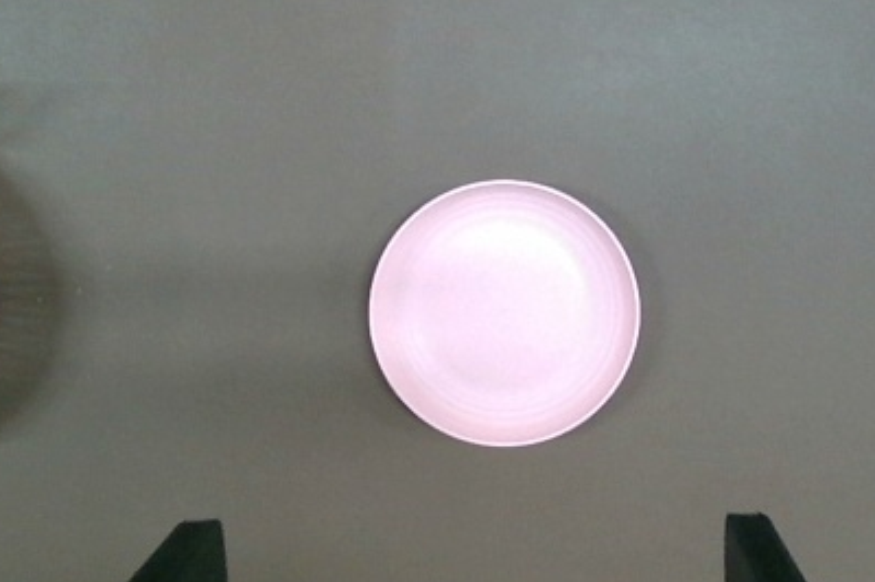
the pale pink plate near x=502, y=311 breadth: 20 centimeters
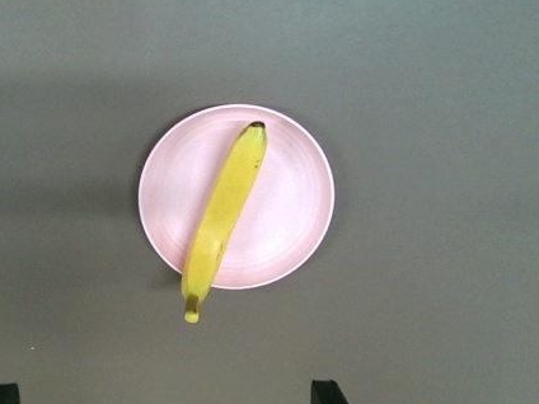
the yellow banana near x=220, y=216 breadth: 4 centimeters
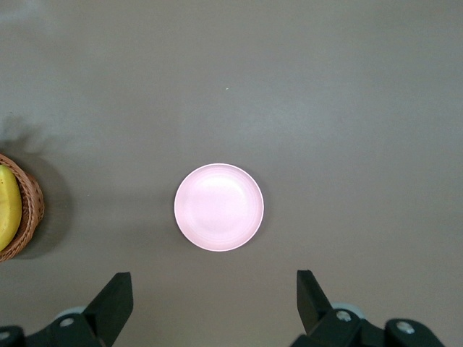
the pink plate near x=219, y=207 breadth: 20 centimeters
